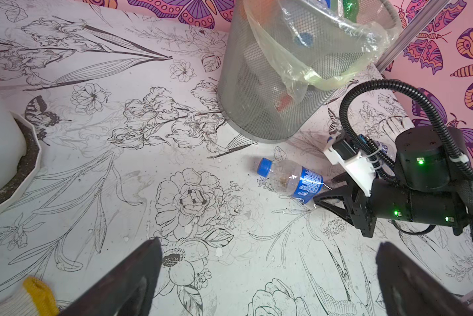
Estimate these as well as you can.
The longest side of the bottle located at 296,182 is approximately 0.120m.
